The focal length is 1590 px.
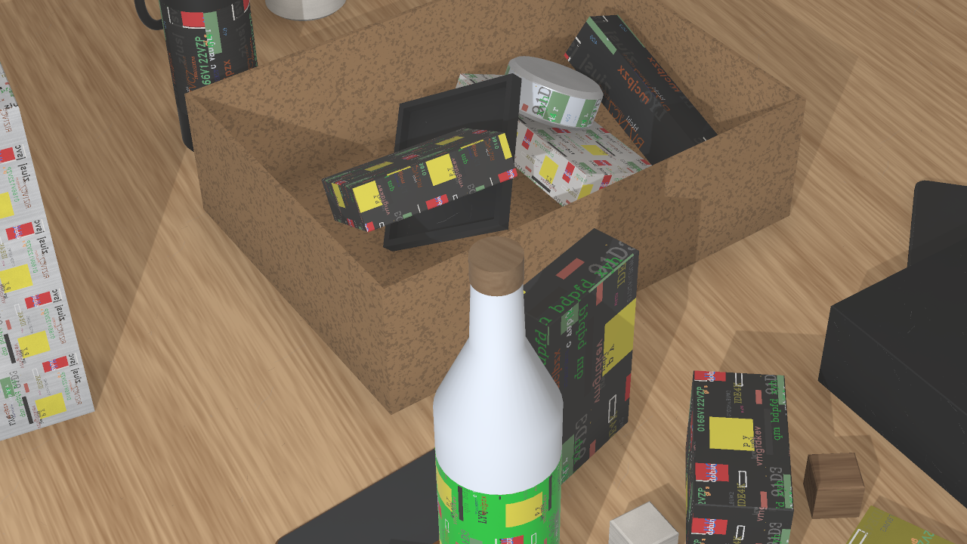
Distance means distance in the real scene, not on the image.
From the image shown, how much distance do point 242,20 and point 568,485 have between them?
50.5 cm

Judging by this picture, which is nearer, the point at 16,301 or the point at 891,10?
the point at 16,301

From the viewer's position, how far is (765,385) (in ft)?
3.569

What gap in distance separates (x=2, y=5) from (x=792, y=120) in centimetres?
82.8

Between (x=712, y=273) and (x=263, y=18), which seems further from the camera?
(x=263, y=18)

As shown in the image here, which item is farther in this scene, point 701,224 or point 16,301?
point 701,224

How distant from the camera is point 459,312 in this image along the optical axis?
3.814 ft

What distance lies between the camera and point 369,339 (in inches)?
45.58

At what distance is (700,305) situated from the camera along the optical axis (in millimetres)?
1267

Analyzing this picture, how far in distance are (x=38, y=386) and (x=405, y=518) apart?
0.939 ft

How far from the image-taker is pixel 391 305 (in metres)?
1.114

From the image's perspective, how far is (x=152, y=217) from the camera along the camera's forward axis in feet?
4.466

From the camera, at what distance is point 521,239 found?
1159 millimetres

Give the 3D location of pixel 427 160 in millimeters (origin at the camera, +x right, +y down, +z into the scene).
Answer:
(-41, -82, 1168)

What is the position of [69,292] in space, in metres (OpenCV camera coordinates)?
(-0.335, 0.016, 1.290)

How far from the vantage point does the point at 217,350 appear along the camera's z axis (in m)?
1.236

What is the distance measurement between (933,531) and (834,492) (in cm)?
7.6
